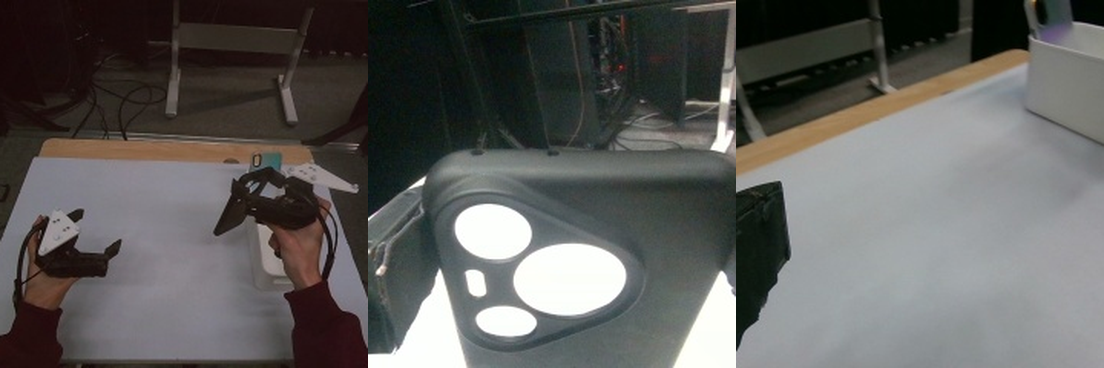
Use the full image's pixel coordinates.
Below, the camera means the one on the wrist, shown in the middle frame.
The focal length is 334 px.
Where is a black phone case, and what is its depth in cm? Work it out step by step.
Pixel: (588, 253)
Opposite edges: (439, 259), (727, 259)
Size in the image = 727 - 439 = 288 px
True size: about 7.3 cm
Distance = focal length * true size / size in the image = 334 * 7.3 / 288 = 8.5 cm
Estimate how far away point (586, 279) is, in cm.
8.6
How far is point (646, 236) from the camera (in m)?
0.079
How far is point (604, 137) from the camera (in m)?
1.825
